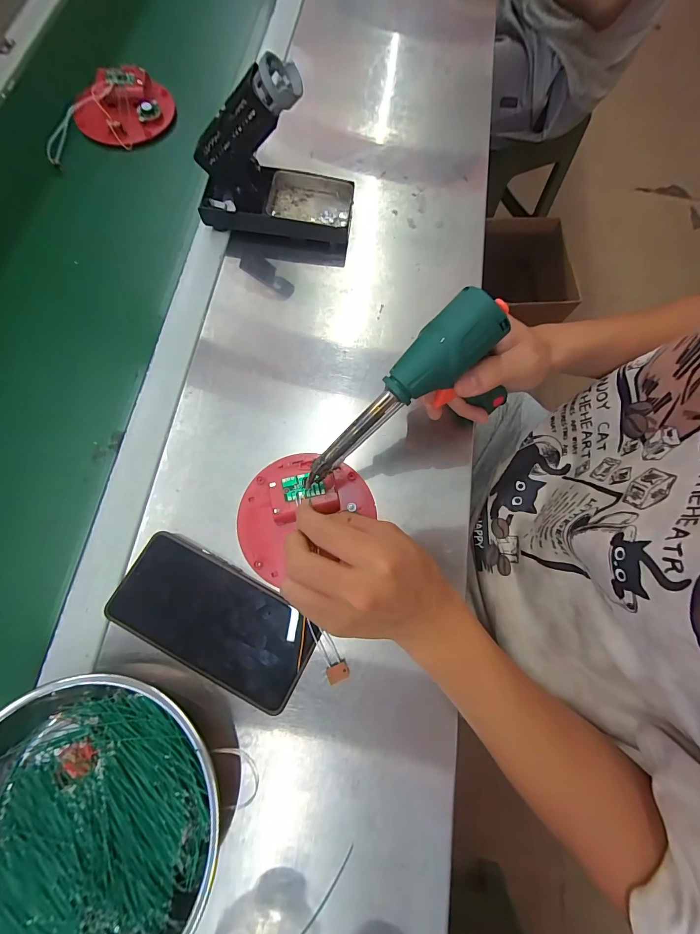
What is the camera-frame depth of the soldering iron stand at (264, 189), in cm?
35.5
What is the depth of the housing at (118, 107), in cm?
45.1
